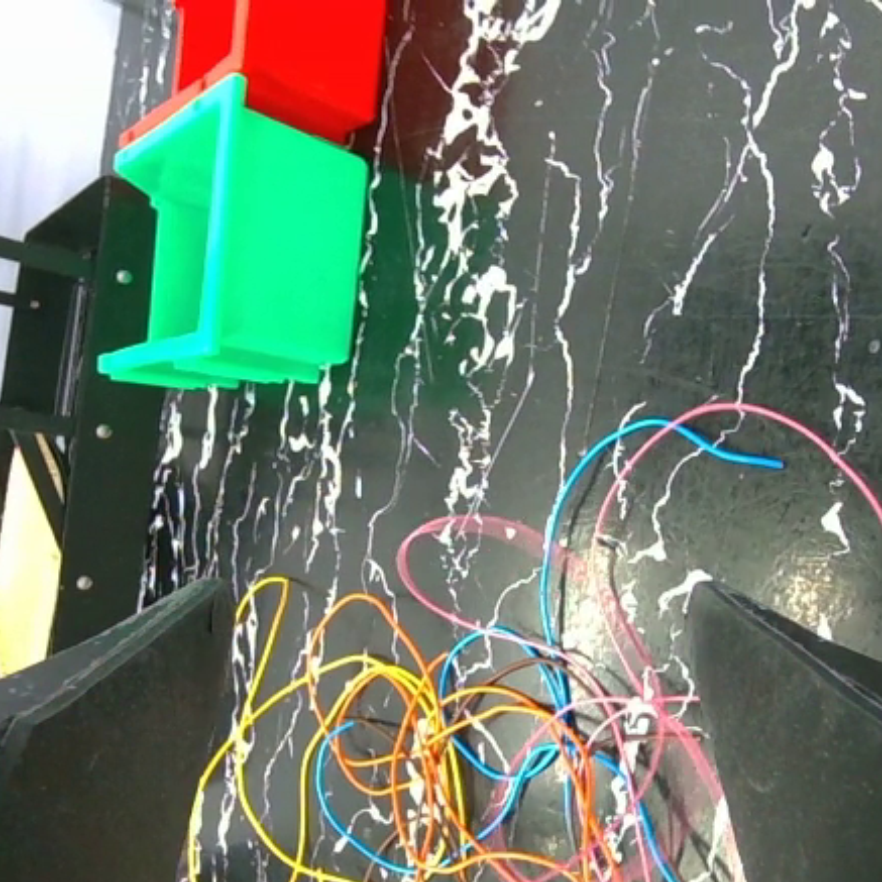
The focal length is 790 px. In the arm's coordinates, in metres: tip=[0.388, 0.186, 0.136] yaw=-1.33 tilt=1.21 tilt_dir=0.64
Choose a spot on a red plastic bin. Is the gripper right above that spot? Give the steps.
Red plastic bin: at (307, 55)
Where the gripper would land: (762, 605)
Offset right in the picture ~ -0.171 m
Offset up in the picture ~ 0.252 m
Picture right, in the arm's axes = (cos(yaw), sin(yaw)) = (cos(-1.33), sin(-1.33)) = (0.238, -0.971)
Picture up, in the arm's axes = (-sin(yaw), cos(yaw)) = (0.971, 0.238)
Move = offset right * picture right + offset up * picture up = -0.171 * (0.238, -0.971) + 0.252 * (0.971, 0.238) = (0.204, 0.226) m
Goal = tip + move = (0.388, 0.186) + (0.204, 0.226) = (0.592, 0.412) m
Length of the move = sqrt(0.204**2 + 0.226**2) = 0.304 m
Lined up (within 0.02 m)? 0.304 >= 0.02, so no
